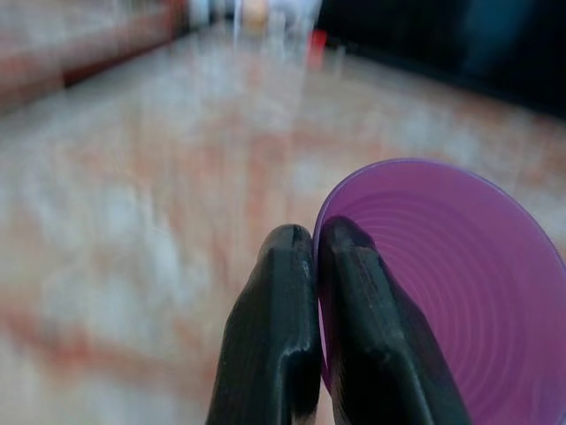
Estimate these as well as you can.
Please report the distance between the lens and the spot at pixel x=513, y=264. The depth is 11.7 centimetres.
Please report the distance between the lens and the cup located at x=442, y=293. The depth is 12.8 centimetres.
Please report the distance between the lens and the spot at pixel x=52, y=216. The depth is 27.1 centimetres.
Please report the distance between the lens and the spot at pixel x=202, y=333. The depth is 22.6 centimetres.
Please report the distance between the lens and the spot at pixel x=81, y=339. The depth is 20.6 centimetres.
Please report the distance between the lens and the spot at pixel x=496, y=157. The depth is 54.6 centimetres.
